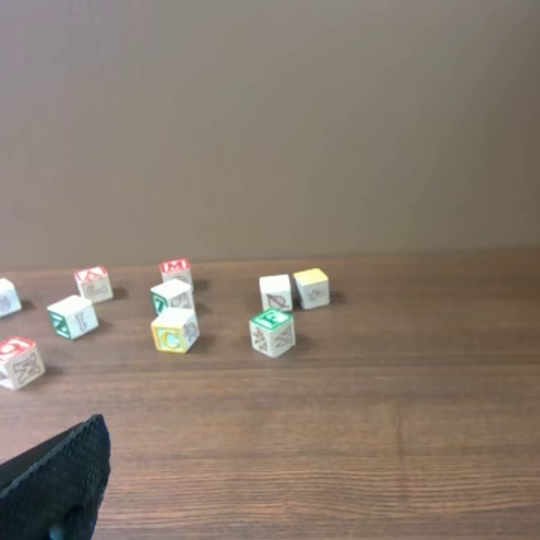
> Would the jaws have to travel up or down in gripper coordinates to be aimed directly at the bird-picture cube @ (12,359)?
Down
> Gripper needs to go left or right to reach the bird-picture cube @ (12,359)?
Left
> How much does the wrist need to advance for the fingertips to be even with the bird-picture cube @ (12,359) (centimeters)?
25.9 cm
